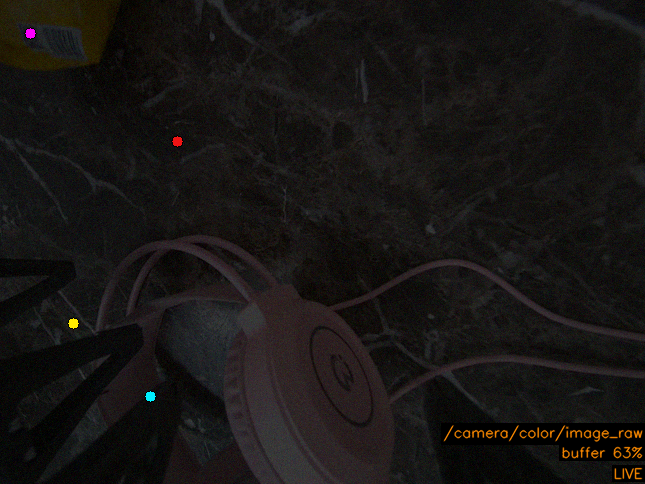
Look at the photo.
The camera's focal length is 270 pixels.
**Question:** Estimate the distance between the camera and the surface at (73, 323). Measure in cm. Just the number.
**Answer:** 24.3

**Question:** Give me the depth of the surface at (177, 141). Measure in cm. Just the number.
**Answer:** 20.9

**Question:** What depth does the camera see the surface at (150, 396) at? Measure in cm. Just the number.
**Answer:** 8.1

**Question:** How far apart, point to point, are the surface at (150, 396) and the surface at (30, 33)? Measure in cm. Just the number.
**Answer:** 23.4

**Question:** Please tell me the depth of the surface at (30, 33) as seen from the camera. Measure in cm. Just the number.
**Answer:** 16.2

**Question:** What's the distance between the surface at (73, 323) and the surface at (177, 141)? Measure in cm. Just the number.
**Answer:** 19.4

